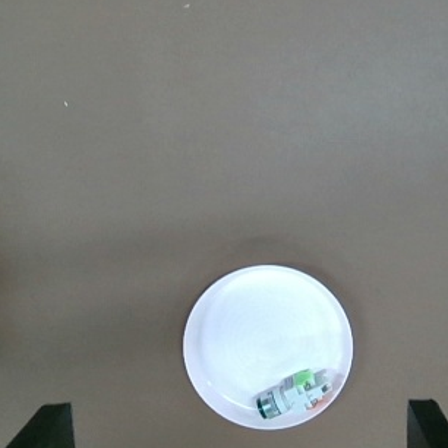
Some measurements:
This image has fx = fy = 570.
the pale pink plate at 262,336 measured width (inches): 7.3
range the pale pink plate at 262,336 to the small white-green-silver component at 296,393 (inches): 2.8
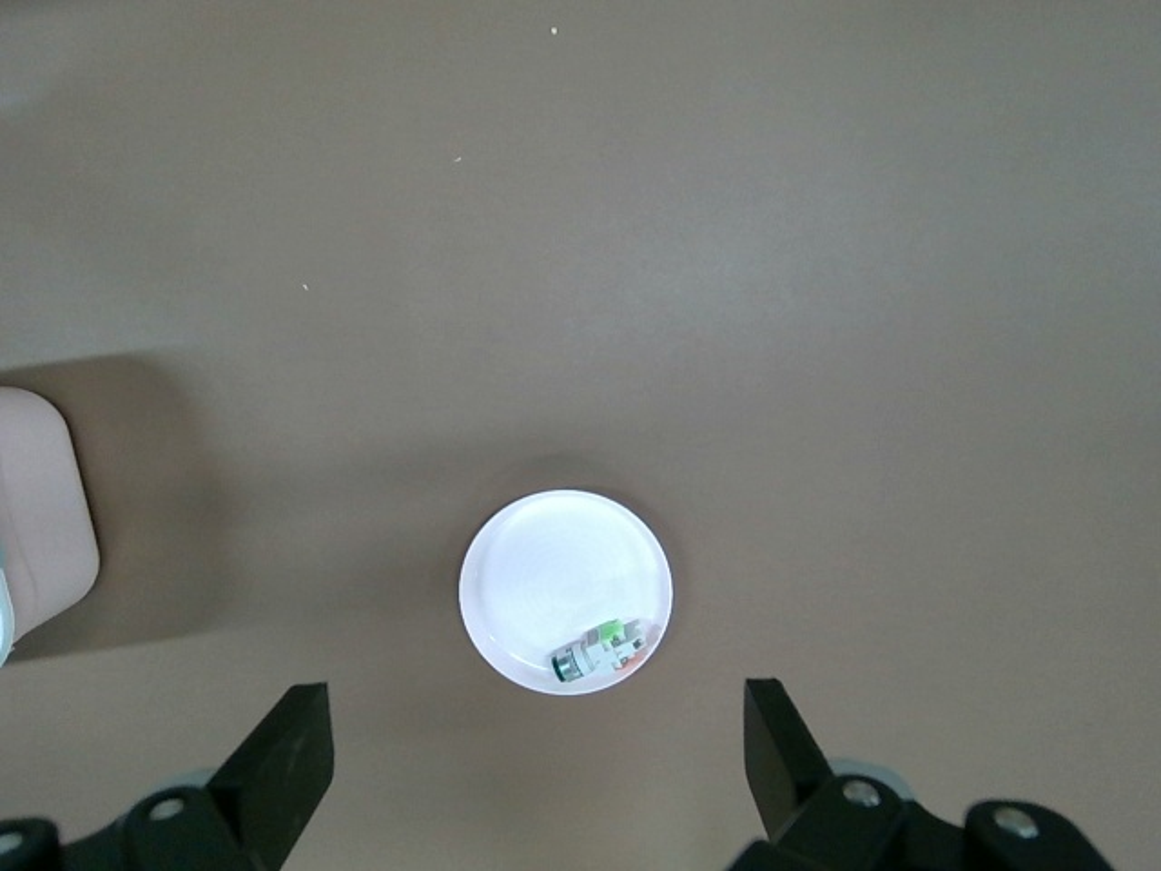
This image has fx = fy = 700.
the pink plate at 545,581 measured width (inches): 7.3
